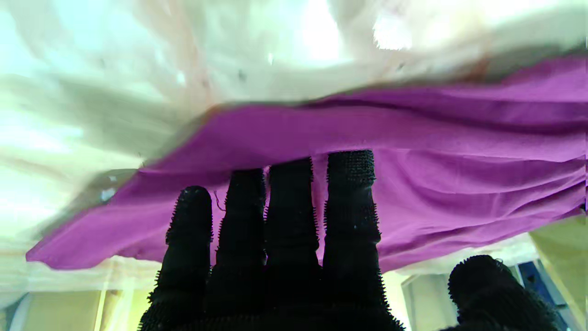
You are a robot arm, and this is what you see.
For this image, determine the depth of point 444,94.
around 103 millimetres
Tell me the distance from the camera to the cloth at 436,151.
around 118 millimetres
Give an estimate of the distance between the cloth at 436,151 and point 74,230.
around 231 millimetres
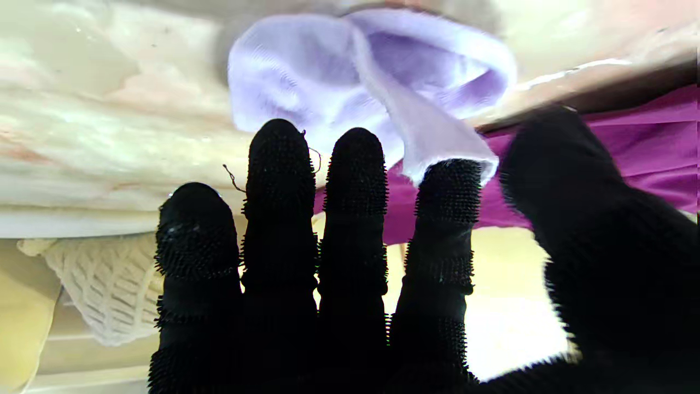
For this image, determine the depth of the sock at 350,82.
around 112 millimetres
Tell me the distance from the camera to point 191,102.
around 147 millimetres
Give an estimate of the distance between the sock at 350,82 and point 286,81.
around 24 millimetres
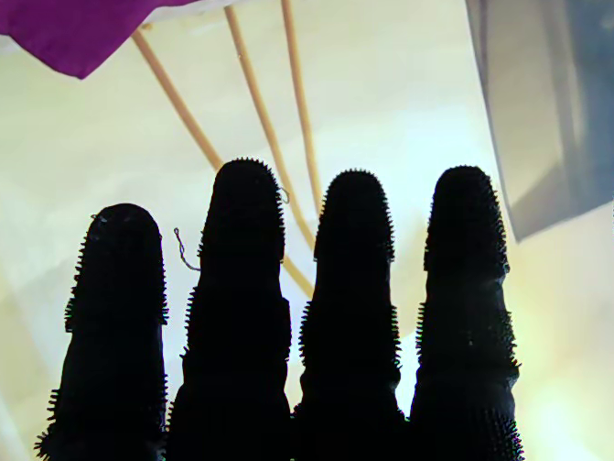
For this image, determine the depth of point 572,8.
around 681 millimetres
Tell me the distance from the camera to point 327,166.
around 587 millimetres
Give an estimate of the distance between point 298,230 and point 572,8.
around 512 millimetres
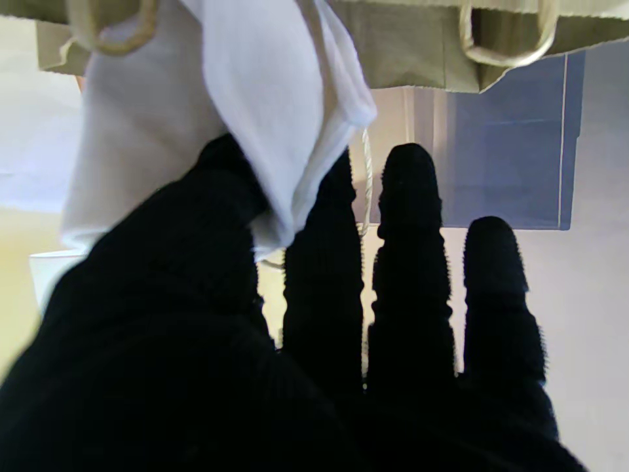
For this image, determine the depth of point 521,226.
around 516 millimetres
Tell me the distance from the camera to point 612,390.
around 542 millimetres
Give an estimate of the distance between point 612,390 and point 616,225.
around 256 millimetres
